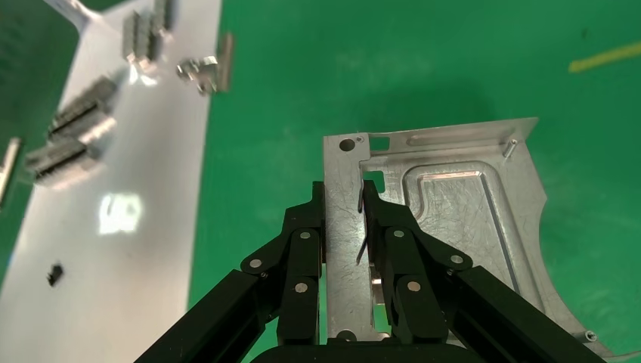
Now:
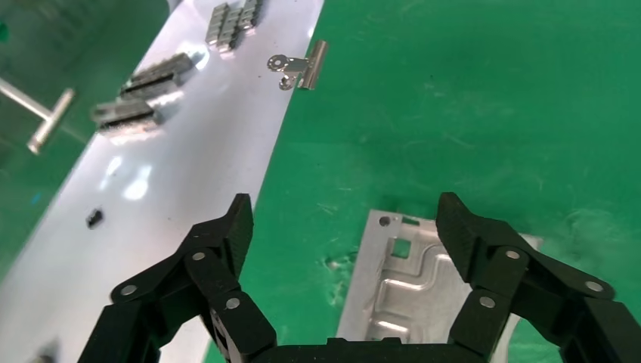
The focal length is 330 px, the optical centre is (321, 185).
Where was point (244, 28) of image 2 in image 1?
[160, 35]
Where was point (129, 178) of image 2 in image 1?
[81, 222]
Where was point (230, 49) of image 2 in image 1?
[150, 61]
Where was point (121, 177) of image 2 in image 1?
[72, 223]
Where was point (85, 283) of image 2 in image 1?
[62, 343]
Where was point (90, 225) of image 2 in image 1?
[51, 284]
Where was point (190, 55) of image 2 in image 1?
[110, 77]
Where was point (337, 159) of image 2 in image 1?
[267, 160]
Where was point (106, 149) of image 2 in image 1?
[49, 198]
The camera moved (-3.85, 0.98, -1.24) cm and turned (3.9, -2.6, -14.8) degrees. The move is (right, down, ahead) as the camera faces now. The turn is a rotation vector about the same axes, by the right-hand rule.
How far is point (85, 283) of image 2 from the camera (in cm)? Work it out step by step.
Same point in image 1: (62, 343)
Lens distortion: small
Corrected for the turn = (62, 343) rotated by (-3.9, 2.6, 14.8) degrees = (45, 295)
Disparity in x = 45 - 85 = -40 px
Pixels from centre = 45 - 321 = -276 px
Depth = (focal length · move right - pixels from centre · move ahead) / disparity = (330 · (-3.85) - (-276) · (-1.24)) / (-40) = (-1270.5 - 342.24) / (-40) = -1612.74 / (-40) = 40.3 cm
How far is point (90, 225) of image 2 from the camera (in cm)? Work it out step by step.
Same point in image 1: (51, 284)
Lens distortion: small
Corrected for the turn = (51, 284) rotated by (-3.9, 2.6, 14.8) degrees = (53, 235)
Disparity in x = 53 - 90 = -37 px
Pixels from centre = 53 - 321 = -268 px
Depth = (focal length · move right - pixels from centre · move ahead) / disparity = (330 · (-3.85) - (-268) · (-1.24)) / (-37) = (-1270.5 - 332.32) / (-37) = -1602.82 / (-37) = 43.3 cm
